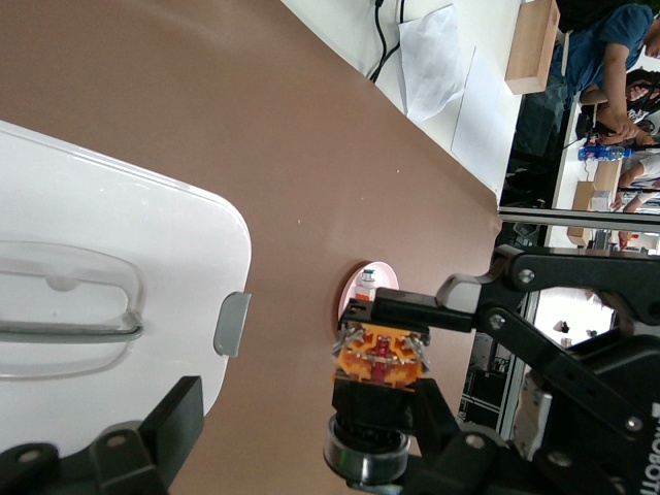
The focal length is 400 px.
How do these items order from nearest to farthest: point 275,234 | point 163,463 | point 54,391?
point 163,463 < point 54,391 < point 275,234

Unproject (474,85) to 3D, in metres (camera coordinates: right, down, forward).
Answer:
(0.377, -0.445, 1.058)

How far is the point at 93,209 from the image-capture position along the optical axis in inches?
11.41

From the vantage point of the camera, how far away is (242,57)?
1.756 ft

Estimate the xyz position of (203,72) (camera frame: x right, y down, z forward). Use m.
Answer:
(-0.162, -0.225, 0.498)

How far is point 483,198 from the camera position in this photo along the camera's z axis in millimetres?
1190

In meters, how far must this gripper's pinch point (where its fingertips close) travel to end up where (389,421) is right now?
0.04

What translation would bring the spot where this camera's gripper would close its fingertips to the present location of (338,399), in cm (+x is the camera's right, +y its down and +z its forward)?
(1.3, 0.2, 1.0)

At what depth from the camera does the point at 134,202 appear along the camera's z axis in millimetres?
310

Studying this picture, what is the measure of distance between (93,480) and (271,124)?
54.4cm

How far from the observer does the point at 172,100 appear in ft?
1.55

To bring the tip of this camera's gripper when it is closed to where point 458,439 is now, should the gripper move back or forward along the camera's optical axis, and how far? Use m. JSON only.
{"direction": "back", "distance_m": 0.055}

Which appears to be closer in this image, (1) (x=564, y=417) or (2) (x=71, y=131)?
(1) (x=564, y=417)

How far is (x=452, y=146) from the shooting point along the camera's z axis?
1010mm

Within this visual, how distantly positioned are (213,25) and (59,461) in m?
0.53

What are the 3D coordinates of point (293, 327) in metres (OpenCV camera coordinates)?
(-0.067, 0.126, 0.670)

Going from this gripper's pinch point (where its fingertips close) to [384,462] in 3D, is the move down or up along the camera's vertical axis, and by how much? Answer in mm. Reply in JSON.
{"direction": "down", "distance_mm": 29}

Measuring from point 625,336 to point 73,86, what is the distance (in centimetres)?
49.0

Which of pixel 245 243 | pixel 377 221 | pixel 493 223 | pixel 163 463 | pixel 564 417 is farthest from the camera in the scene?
pixel 493 223

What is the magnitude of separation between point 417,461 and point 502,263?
0.10 metres

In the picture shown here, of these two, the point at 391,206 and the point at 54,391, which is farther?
the point at 391,206

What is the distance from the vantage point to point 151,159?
0.46 metres

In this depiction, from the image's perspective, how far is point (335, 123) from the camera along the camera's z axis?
0.68 metres

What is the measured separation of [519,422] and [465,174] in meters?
0.98

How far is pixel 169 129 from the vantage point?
475 millimetres

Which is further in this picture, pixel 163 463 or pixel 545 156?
pixel 545 156

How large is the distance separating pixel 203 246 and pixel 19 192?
5.44 inches
